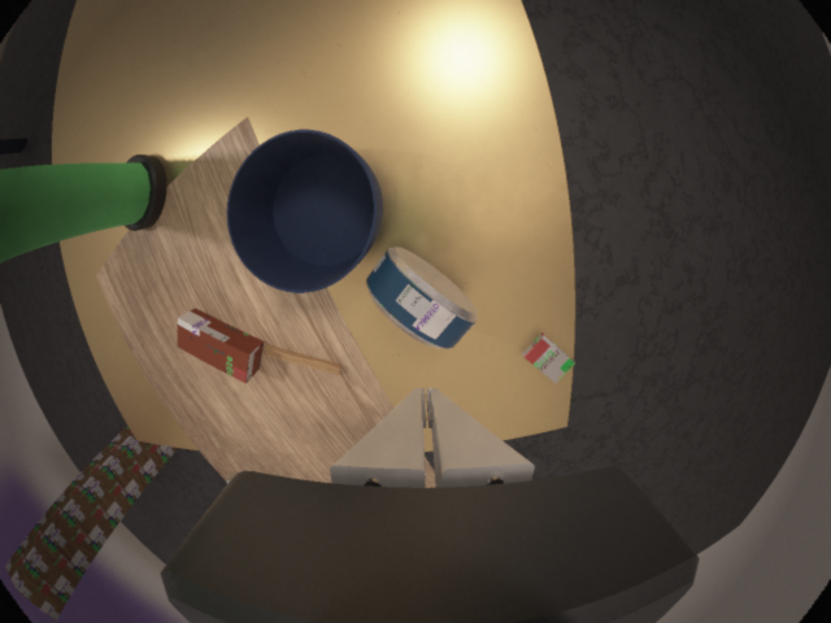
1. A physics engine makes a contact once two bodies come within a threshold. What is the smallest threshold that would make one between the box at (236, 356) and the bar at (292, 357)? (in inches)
0.2 in.
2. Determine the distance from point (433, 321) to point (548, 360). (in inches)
6.2 in.
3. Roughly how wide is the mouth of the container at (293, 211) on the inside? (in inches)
4.4 in.
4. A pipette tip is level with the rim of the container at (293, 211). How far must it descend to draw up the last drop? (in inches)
2.5 in.
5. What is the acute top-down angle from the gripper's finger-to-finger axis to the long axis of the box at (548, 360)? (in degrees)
37°.
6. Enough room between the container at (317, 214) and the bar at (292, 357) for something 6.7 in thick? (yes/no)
No.
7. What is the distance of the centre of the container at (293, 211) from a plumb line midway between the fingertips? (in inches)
5.3 in.
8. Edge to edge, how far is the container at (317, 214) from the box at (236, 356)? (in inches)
3.7 in.
